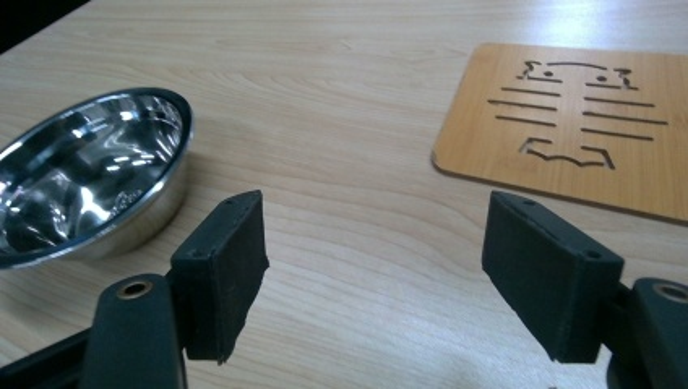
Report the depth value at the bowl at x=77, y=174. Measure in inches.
9.4 in
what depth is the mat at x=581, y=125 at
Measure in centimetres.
20.7 cm
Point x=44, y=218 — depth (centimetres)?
22.0 cm
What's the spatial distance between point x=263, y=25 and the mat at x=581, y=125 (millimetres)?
318 mm
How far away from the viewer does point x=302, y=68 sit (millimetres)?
307 mm
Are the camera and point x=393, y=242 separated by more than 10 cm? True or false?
true
